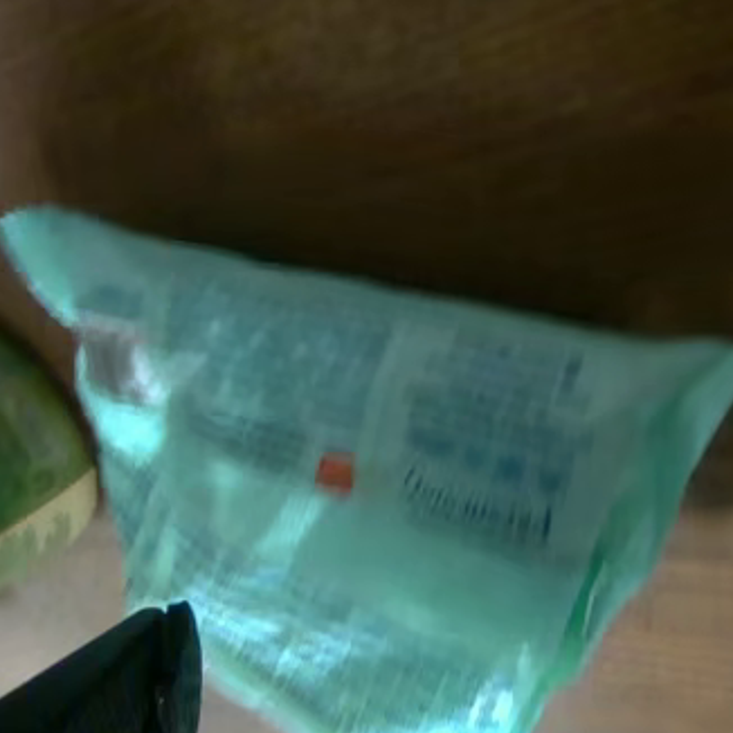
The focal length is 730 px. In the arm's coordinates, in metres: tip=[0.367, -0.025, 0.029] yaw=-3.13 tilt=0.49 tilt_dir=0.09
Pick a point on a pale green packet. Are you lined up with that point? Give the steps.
Pale green packet: at (401, 459)
Where the gripper would land: (450, 654)
Gap right in the picture ~ -0.011 m
Gap up in the picture ~ 0.022 m
Picture right, in the arm's axes = (cos(yaw), sin(yaw)) = (cos(-3.13), sin(-3.13)) = (-1.000, -0.012)
Picture up, in the arm's axes = (-sin(yaw), cos(yaw)) = (0.012, -1.000)
Move = gap right * picture right + gap up * picture up = -0.011 * (-1.000, -0.012) + 0.022 * (0.012, -1.000) = (0.011, -0.022) m
Goal = tip + move = (0.367, -0.025) + (0.011, -0.022) = (0.378, -0.047) m
Length of the move = sqrt(0.011**2 + (-0.022)**2) = 0.025 m
Lined up (within 0.02 m)? 0.025 >= 0.02, so no
